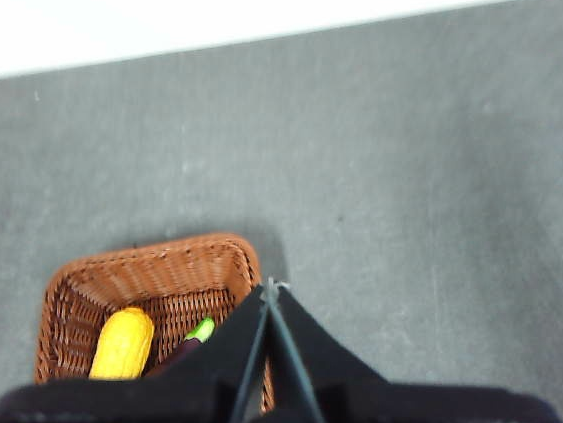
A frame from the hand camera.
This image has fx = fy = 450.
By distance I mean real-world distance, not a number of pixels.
- Next, the distance between point (51,76) and point (163,180). Roughly is fine.
- 241 millimetres
- How much deeper does point (182,218) sit in the image than point (507,360)? Roughly is fine.
- 89 millimetres
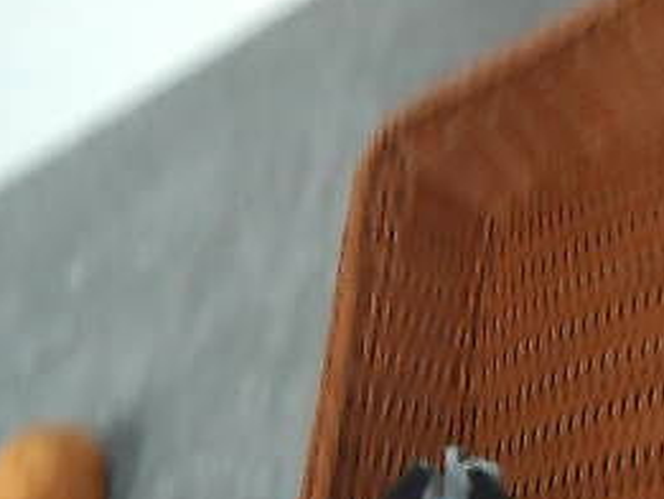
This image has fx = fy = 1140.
- Next, the distance between point (650,263) and point (332,115). Roughly is fine.
- 288 millimetres
- How much deeper does point (146,1) sit in the image than point (540,187)? Roughly is fine.
- 352 millimetres
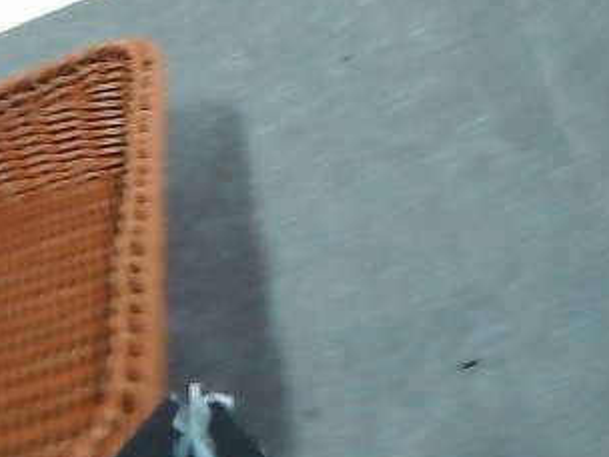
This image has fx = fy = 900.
- Next, the distance between point (213,175) and point (83,367). Roughly is fine.
- 133 millimetres
- How much deeper does point (133,5) sit in the image than point (191,415)? Roughly is fine.
- 543 millimetres
